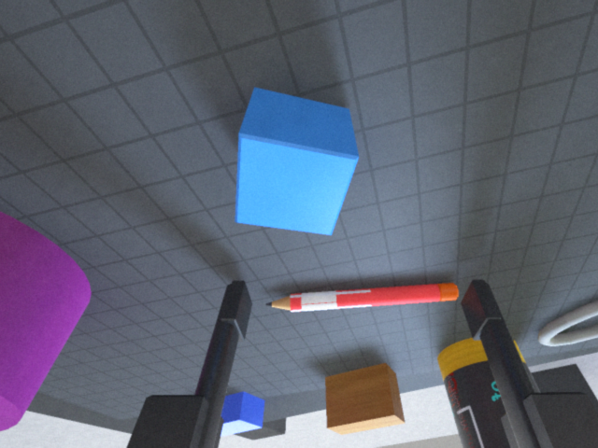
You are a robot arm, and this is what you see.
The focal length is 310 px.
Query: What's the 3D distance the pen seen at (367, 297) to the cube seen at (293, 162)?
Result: Around 9.4cm.
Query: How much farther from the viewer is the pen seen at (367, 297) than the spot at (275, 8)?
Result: Around 7.1cm.
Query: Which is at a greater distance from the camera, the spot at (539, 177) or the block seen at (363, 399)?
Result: The block seen at (363, 399).
